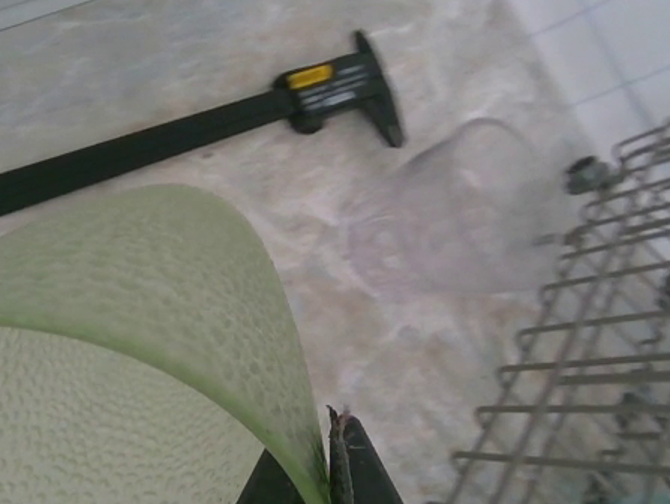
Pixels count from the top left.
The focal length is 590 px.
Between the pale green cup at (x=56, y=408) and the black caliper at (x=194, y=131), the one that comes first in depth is the pale green cup.
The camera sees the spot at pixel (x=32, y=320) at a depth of 69 millimetres.
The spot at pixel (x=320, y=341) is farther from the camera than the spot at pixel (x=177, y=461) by 175 millimetres.
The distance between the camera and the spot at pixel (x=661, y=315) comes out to 466 millimetres.
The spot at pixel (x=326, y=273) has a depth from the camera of 317 millimetres.
